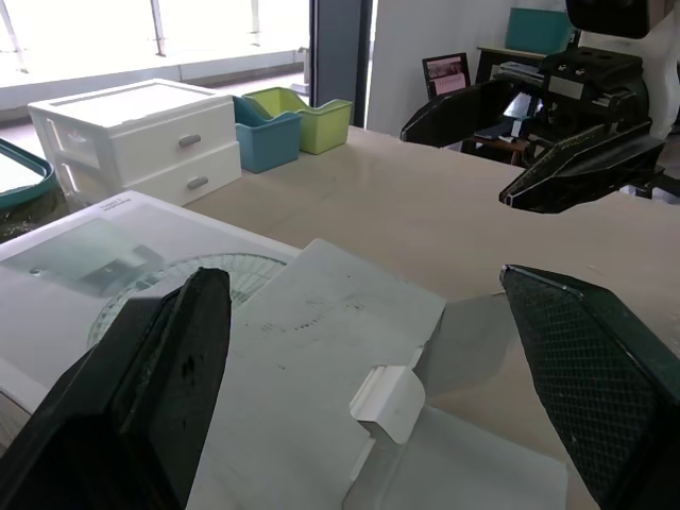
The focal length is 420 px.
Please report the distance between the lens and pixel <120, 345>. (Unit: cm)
6.3 centimetres

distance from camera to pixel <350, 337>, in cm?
18.7 centimetres

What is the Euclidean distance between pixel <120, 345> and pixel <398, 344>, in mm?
138 millimetres

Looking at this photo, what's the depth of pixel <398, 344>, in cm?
18.5 centimetres

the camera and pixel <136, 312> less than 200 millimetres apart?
Yes

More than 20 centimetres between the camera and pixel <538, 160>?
No

